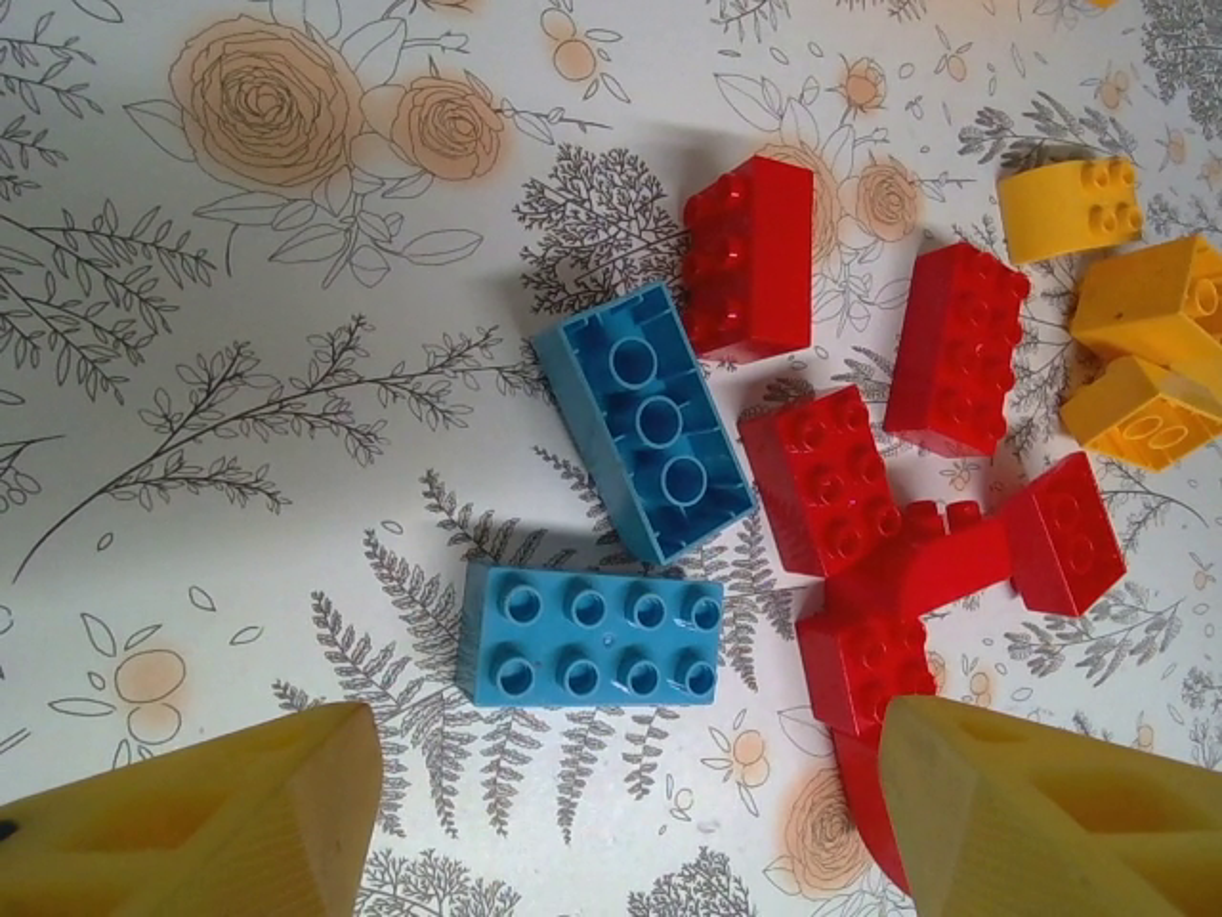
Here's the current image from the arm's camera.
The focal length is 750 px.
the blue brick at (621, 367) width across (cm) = 3.5
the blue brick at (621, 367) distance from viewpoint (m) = 0.188
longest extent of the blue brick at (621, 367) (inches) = 2.5
